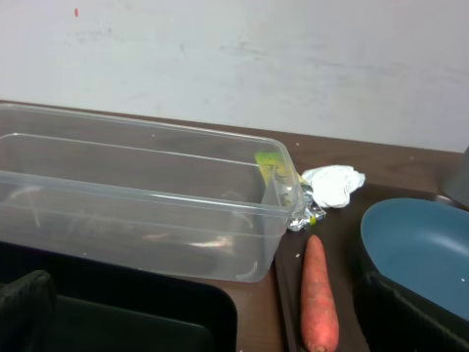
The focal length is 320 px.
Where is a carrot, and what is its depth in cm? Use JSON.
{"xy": [319, 316], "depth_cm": 24.8}
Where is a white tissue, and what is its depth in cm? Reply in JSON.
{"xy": [336, 180], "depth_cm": 43.8}
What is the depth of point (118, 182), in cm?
38.0
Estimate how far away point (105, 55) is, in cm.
54.7
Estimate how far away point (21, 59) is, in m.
0.55
